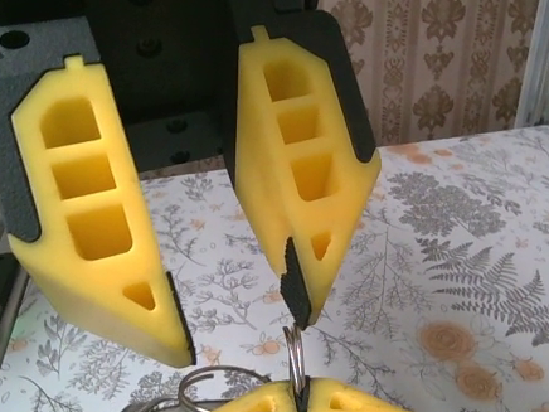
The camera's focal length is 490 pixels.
What's the z-distance of point (207, 184) from the camera in millimeters? 605 mm
How far does the camera sit from point (248, 111) in millimeters? 120 mm
Quick one: point (93, 53) or point (430, 252), which is farther out from the camera? Point (430, 252)
